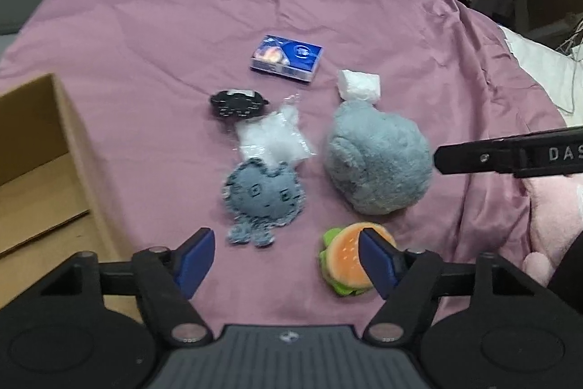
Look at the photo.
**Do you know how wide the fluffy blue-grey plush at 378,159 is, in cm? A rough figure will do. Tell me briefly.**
It measures about 9 cm.

